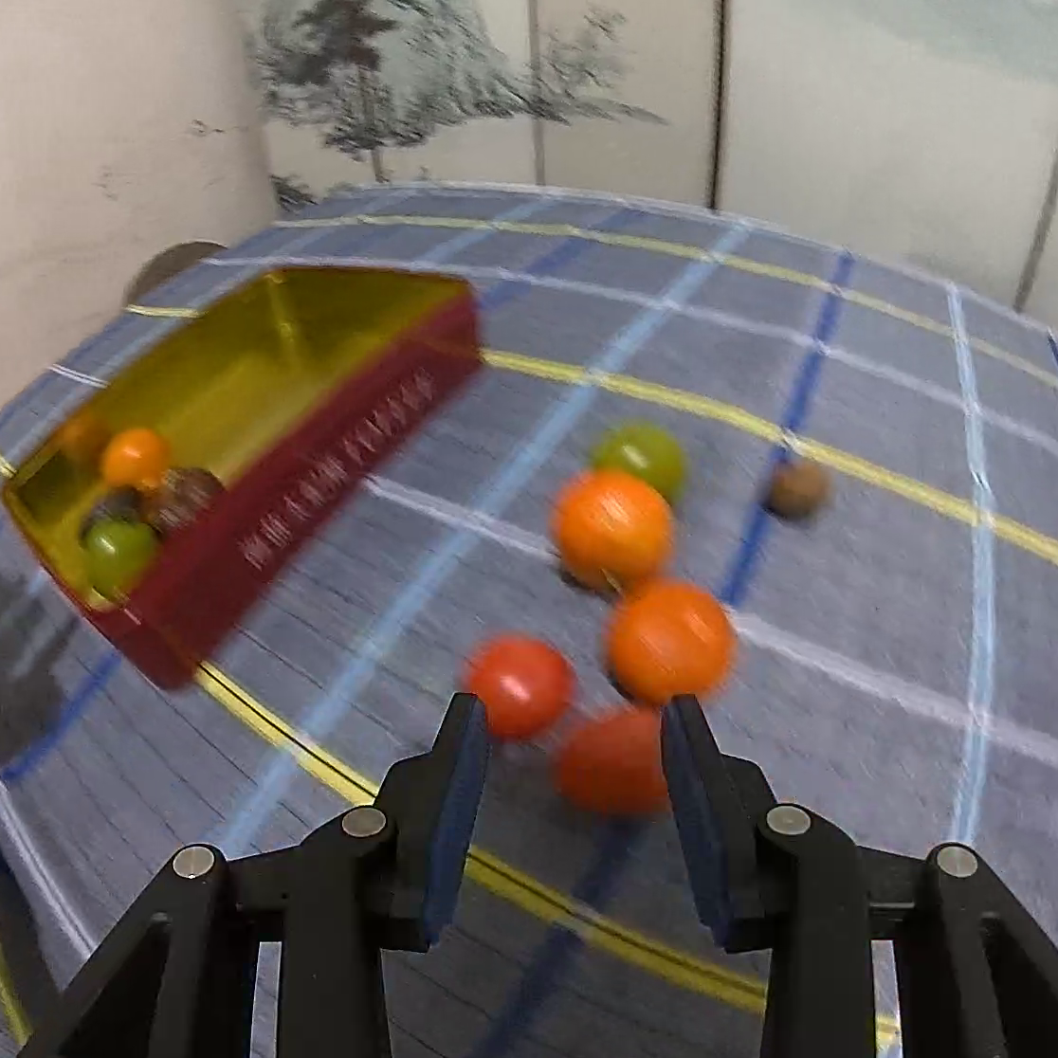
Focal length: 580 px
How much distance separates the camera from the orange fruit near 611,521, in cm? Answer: 17.9
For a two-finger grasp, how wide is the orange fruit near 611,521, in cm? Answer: 3.9
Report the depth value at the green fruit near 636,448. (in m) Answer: 0.204
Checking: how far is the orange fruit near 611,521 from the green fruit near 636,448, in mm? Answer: 39
